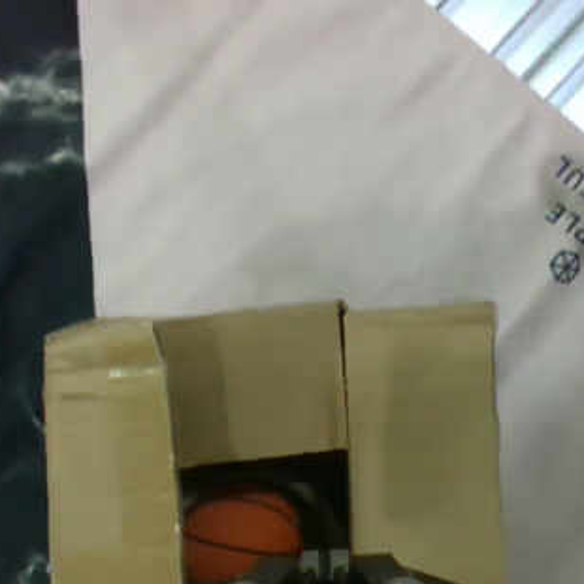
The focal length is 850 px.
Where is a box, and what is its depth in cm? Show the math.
Position in the image: (243, 387)
Edges: (48, 474), (497, 442)
Size in the image = √((497 - 48)² + (474 - 442)²) = 450 px
Physical size ≈ 16.3 cm
Depth = focal length · physical size / size in the image = 850 · 16.3 / 450 = 30.8 cm
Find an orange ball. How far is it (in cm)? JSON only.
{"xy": [240, 526], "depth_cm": 39.5}
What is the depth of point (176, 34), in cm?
46.8
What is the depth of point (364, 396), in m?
0.32
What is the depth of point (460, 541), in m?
0.30
